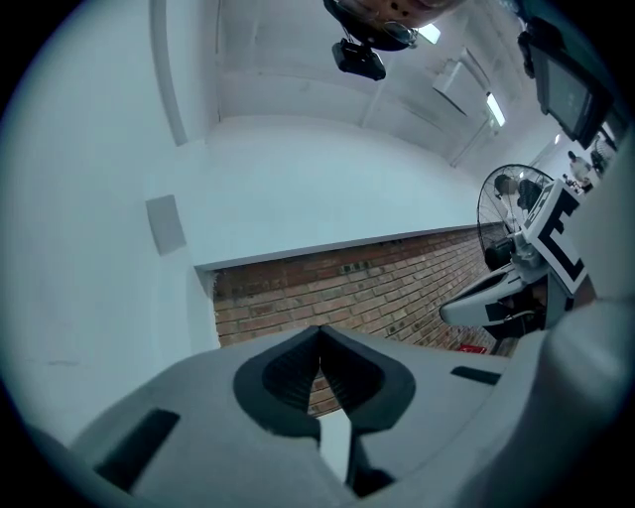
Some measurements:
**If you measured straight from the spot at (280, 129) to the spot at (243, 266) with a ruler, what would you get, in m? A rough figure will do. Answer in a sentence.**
Going straight from the spot at (280, 129) to the spot at (243, 266) covers 1.30 m.

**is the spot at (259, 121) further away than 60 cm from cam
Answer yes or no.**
Yes.

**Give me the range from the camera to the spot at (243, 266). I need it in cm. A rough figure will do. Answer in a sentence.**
The range from the camera to the spot at (243, 266) is 74 cm.

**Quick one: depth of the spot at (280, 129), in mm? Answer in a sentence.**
Looking through the camera, the spot at (280, 129) is about 1144 mm away.

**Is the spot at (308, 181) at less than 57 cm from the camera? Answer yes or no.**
No.

